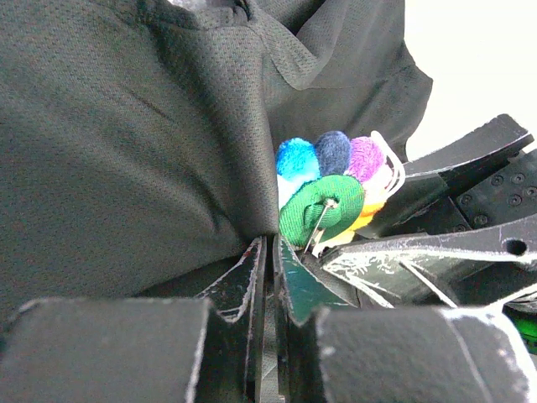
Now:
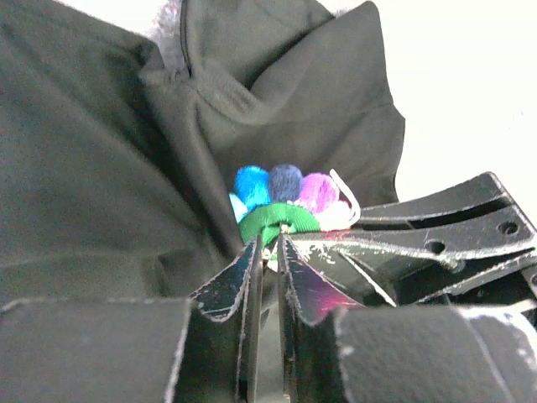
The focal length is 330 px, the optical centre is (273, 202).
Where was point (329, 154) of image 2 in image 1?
[354, 130]
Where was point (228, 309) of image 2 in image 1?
on the gripper
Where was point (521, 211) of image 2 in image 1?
out of view
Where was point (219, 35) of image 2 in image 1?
out of view
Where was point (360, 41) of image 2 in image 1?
out of view
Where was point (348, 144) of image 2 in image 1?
[371, 116]
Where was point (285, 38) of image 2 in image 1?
out of view
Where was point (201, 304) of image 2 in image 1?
on the gripper
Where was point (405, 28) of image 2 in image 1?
out of view
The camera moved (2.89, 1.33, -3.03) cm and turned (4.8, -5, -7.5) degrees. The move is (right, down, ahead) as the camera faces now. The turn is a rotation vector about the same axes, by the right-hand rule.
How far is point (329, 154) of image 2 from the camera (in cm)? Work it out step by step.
In image 1: (354, 130)
Lens distortion: small
With the camera's turn undone = (354, 130) rotated by (-4.8, 5, 7.5) degrees = (391, 170)
Disparity in x = 391 − 329 = 62 px
Pixels from centre = 391 − 273 = 118 px
Depth = (focal length × move right − pixels from centre × move ahead) ÷ disparity = (330 × 2.89 − 118 × (-3.03)) ÷ 62 = (953.7 − (-357.54)) ÷ 62 = 1311.24 ÷ 62 = 21.1 cm
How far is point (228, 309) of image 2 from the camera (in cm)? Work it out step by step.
In image 1: it moves with the camera, so can't triangulate
Depth ≈ 7.2 cm
